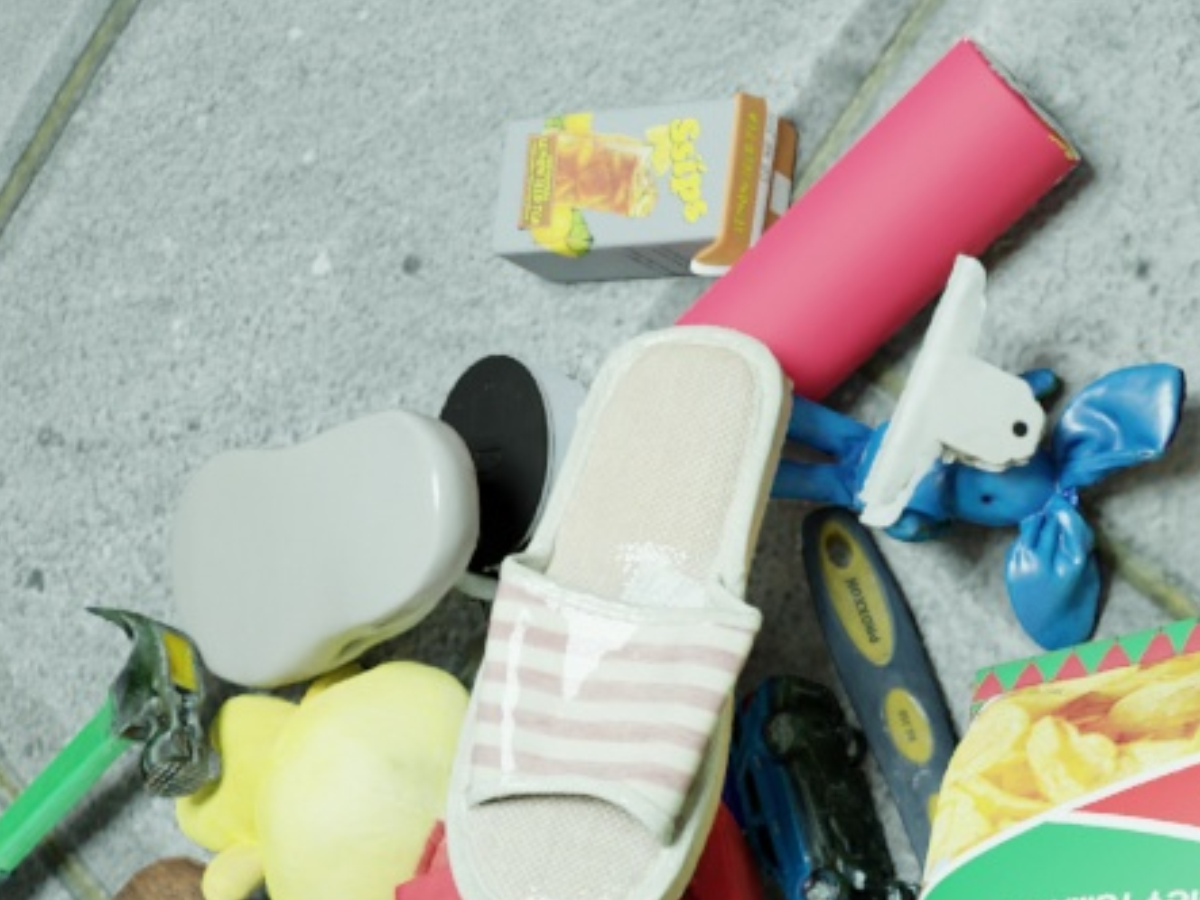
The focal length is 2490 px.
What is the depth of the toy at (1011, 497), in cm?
96.7
